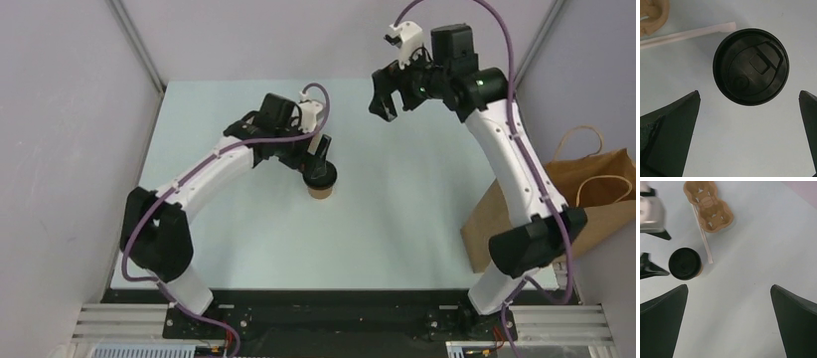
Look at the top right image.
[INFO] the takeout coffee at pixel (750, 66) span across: 3.2 inches
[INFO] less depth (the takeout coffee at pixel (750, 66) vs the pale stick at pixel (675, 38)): the takeout coffee
